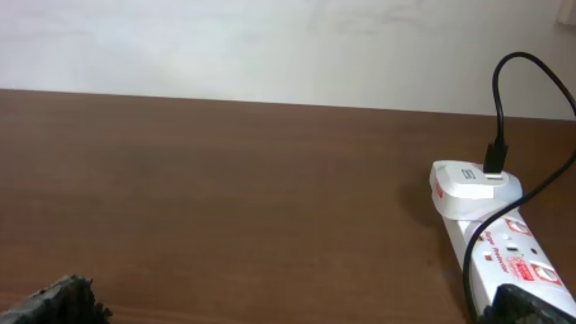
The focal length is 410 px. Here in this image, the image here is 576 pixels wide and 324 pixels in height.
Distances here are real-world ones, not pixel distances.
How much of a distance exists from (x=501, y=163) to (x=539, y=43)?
31.3 cm

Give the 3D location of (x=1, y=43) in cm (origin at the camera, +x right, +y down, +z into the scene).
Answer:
(-42.3, -17.5, 60.8)

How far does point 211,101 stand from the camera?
0.632 m

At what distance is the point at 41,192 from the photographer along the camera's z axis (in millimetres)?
416

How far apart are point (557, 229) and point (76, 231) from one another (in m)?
0.446

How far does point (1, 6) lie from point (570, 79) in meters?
0.819

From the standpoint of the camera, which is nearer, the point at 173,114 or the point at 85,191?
the point at 85,191

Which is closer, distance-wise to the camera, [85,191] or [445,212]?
[445,212]

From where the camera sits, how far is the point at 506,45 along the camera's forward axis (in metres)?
0.563

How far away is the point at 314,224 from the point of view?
0.387 m

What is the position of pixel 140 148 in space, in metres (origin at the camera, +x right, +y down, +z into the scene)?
(-0.178, -0.017, 0.501)

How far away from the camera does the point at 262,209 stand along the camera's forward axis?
40.3 centimetres

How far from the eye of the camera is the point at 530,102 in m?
0.603

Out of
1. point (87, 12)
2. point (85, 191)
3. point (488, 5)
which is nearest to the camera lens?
point (85, 191)

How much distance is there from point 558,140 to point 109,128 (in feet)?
1.981

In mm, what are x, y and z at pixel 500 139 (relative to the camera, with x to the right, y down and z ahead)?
(183, -20, 350)

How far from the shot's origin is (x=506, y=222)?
1.149ft

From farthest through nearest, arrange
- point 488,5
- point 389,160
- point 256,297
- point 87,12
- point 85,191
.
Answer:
point 87,12 → point 488,5 → point 389,160 → point 85,191 → point 256,297

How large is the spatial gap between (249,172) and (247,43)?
220mm

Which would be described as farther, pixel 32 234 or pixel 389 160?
pixel 389 160

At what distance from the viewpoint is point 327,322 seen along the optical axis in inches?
11.57

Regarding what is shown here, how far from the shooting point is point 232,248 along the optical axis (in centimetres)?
35.6

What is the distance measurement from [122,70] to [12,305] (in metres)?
0.403
